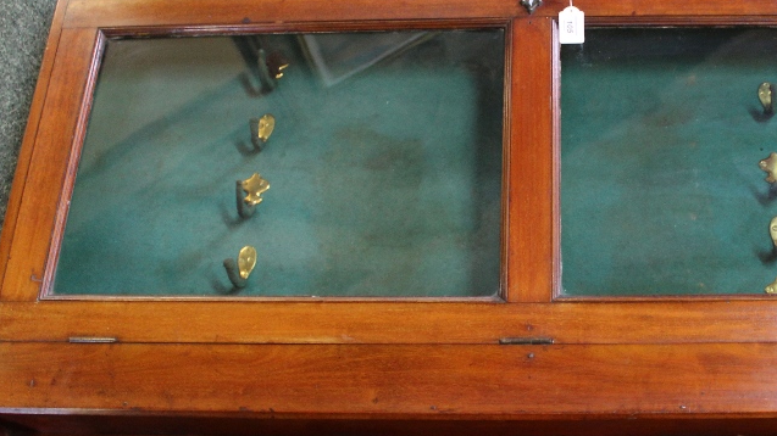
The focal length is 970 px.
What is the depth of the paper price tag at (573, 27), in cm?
110.4
